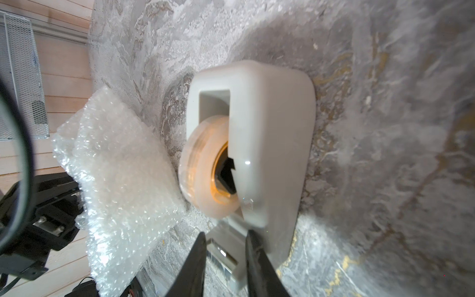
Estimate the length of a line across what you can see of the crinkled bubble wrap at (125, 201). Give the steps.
Actual span ≈ 17.8 cm
Edges: (93, 95), (144, 260)
Apparent span = √((144 − 93)² + (260 − 95)²) = 173 px
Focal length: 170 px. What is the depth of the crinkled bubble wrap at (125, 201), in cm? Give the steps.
Distance = focal length × actual span ÷ apparent span = 170 × 17.8 ÷ 173 = 17.5 cm
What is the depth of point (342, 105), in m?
0.084
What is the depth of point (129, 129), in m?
0.184
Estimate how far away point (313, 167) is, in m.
0.097
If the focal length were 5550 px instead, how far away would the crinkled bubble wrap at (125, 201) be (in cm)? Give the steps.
Distance = focal length × actual span ÷ apparent span = 5550 × 17.8 ÷ 173 = 571.0 cm
